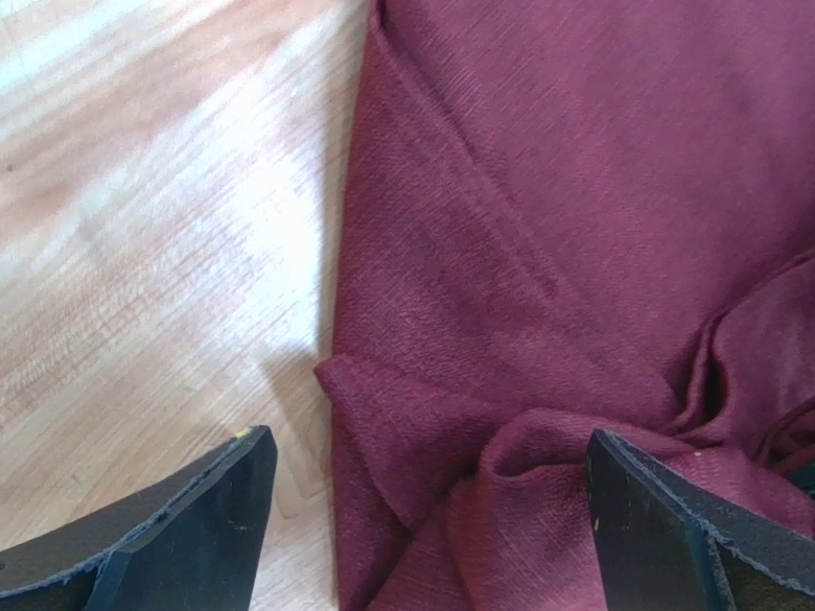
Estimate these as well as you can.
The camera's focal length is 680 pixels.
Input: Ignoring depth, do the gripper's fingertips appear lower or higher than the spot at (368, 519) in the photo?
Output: Higher.
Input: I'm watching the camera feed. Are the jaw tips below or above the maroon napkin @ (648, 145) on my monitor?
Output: Below.
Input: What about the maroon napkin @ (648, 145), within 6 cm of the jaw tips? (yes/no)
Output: No.
